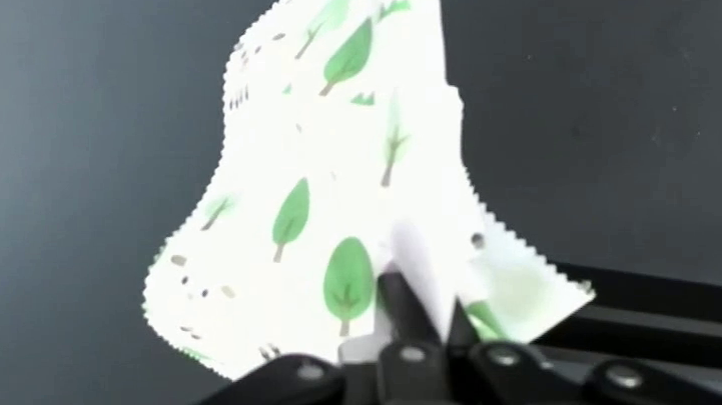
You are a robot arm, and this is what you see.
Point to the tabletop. (42, 209)
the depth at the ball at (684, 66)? I can't see the ball here.
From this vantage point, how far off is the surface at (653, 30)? It's about 411 millimetres away.
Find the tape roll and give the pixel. I can't find the tape roll in this picture.
